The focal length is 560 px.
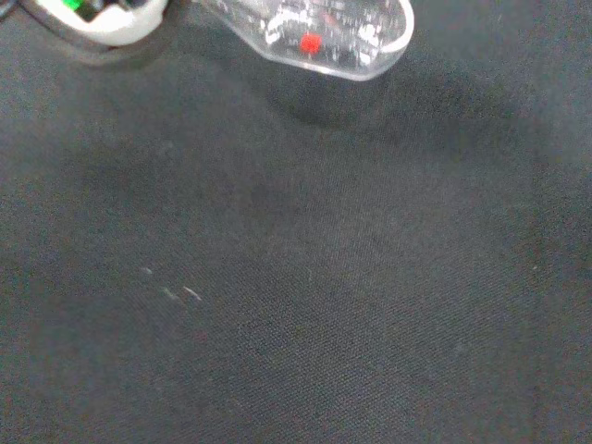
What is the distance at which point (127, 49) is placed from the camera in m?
0.200

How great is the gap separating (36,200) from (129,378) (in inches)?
2.49

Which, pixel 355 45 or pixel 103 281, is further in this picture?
pixel 355 45

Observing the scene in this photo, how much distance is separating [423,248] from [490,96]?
6.5 centimetres

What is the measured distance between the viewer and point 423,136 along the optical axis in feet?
0.624

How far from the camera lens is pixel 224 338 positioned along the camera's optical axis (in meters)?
0.159

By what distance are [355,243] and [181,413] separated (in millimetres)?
69

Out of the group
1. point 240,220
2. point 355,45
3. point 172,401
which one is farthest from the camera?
point 355,45

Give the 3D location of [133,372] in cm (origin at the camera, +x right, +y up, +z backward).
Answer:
(-4.4, -4.0, -15.4)

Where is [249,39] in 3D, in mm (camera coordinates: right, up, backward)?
(-18, 65, -202)

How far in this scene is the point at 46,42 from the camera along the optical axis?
199 mm

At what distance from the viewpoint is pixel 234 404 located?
151 mm

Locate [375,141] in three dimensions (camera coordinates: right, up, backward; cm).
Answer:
(2.5, 2.7, -18.8)

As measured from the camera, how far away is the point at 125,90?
0.631ft

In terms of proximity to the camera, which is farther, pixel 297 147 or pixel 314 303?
pixel 297 147

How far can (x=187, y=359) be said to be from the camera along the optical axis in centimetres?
15.6

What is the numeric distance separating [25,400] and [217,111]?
10.4 cm

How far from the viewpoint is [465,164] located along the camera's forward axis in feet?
0.611

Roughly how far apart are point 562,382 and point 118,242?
13.3cm

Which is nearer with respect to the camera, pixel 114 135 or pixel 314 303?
pixel 314 303

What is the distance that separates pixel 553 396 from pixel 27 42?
0.203 meters

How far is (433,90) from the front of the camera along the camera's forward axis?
19.8 centimetres

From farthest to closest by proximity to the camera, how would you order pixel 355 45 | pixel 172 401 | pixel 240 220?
1. pixel 355 45
2. pixel 240 220
3. pixel 172 401
